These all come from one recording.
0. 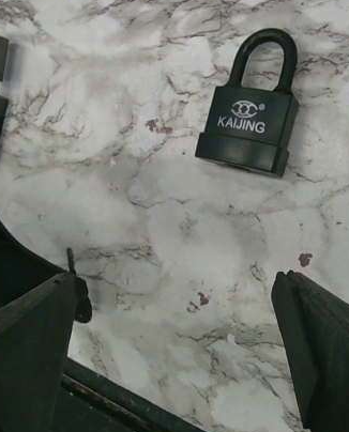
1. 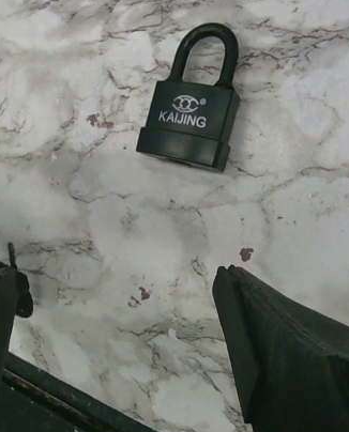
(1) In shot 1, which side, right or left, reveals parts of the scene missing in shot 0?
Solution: right
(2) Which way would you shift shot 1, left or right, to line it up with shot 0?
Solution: right
